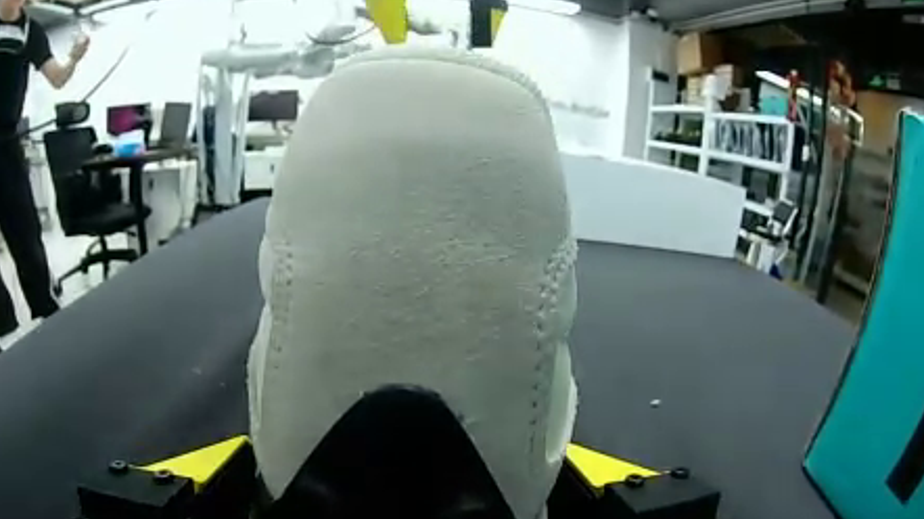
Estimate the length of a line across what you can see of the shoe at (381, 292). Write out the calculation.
Actual size ≈ 6.0 cm
Edges: (260, 279), (576, 313)
Size in the image = √((576 - 260)² + (313 - 279)²) = 318 px
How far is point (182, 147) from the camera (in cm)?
210.8
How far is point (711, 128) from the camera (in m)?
3.129
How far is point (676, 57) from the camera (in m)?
3.918
